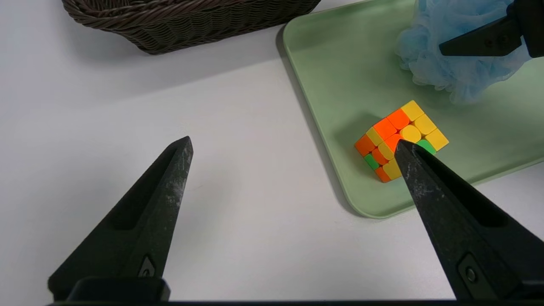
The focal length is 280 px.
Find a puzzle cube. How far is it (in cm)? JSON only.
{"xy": [409, 126], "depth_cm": 26.4}
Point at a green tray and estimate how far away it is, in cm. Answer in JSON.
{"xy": [355, 84], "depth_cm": 34.0}
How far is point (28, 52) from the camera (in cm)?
33.9
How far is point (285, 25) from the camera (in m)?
0.365
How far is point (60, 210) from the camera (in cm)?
28.5
